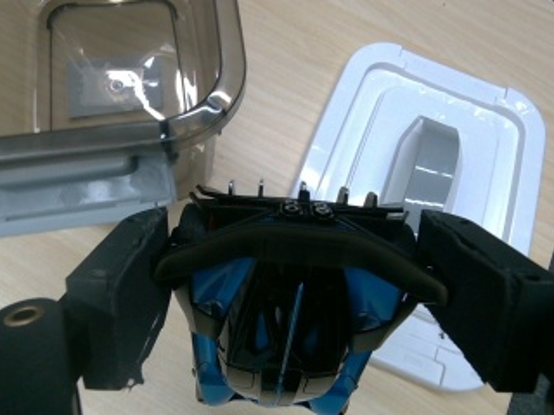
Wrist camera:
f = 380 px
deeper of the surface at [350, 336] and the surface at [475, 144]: surface at [475, 144]
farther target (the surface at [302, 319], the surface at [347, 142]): surface at [347, 142]
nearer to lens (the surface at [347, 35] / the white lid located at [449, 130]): white lid located at [449, 130]
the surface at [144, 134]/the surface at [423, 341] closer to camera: surface at [144, 134]
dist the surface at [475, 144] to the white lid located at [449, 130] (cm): 4.9
